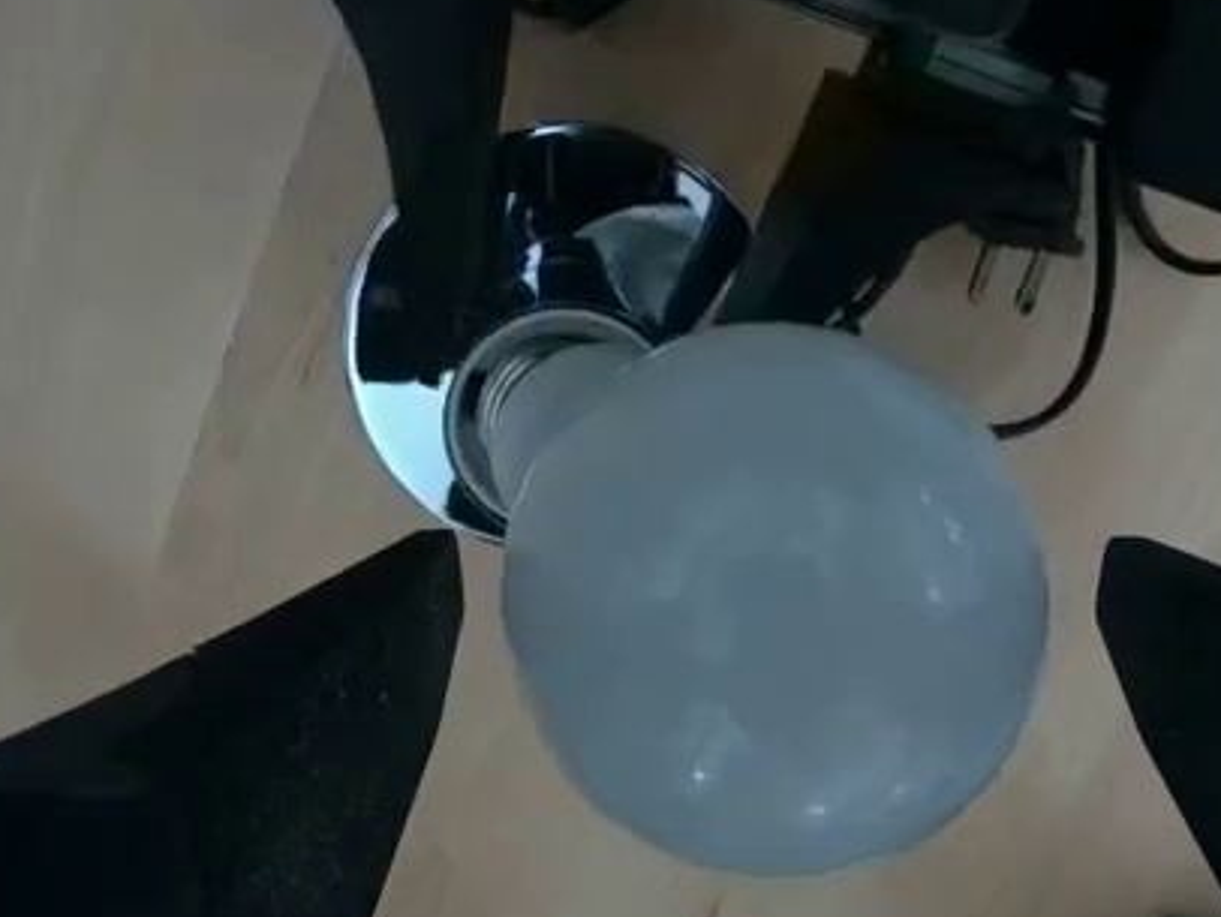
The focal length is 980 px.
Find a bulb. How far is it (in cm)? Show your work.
Position in the image: (777, 578)
Edges: (703, 335), (846, 860)
Size in the image = √((846 − 703)² + (860 − 335)²) = 544 px
Physical size ≈ 5.2 cm
Distance = focal length × physical size / size in the image = 980 × 5.2 / 544 = 9.4 cm
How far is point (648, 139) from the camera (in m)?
0.23
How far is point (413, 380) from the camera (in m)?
0.22
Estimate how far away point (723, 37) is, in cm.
22.3
